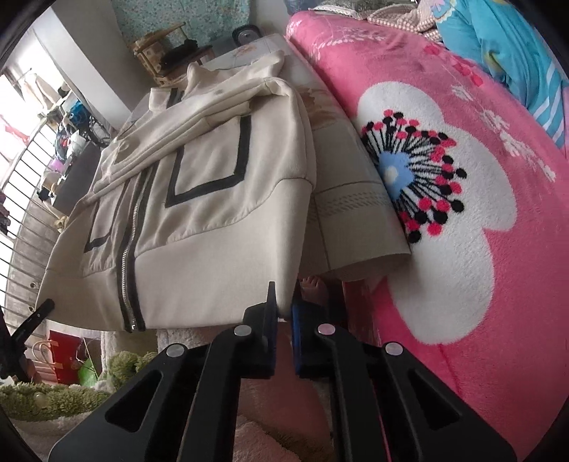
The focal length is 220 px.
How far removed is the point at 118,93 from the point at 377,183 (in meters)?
2.056

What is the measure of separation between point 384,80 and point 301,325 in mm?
277

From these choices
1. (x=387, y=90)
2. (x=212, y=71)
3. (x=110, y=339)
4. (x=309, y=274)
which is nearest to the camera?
(x=309, y=274)

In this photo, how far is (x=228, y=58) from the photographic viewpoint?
503 millimetres

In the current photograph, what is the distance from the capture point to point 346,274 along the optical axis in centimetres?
15.3

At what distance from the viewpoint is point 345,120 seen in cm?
21.1

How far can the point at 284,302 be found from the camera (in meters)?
0.108

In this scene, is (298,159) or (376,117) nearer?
(298,159)

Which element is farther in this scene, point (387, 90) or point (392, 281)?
point (387, 90)

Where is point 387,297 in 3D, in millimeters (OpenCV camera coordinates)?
(86, 51, 160)

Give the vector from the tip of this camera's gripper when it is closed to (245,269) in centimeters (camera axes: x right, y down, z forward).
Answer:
(-3.0, -0.9, 4.5)

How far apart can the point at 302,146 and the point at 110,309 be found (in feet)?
1.037

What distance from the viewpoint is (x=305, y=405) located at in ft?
0.597

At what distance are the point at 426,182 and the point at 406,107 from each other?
95 millimetres

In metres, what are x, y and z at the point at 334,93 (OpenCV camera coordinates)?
(0.075, -0.204, 0.260)

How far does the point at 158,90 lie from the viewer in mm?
391

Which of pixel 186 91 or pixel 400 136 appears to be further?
pixel 186 91

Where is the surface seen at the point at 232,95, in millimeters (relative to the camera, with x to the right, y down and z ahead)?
(-69, -196, 256)

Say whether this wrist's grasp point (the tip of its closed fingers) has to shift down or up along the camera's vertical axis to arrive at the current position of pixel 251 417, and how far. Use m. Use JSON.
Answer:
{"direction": "down", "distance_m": 0.136}

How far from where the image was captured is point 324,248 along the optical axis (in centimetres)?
15.2

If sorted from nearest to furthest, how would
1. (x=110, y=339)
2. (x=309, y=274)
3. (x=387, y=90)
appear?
(x=309, y=274)
(x=387, y=90)
(x=110, y=339)

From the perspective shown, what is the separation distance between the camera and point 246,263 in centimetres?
17.6

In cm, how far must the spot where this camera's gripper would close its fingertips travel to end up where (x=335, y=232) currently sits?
5.9

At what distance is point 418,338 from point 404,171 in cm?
13.1

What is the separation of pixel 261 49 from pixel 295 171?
54.2 centimetres

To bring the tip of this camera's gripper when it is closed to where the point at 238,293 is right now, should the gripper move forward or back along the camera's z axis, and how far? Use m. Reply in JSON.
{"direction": "forward", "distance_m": 0.041}

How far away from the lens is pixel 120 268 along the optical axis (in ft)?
0.742
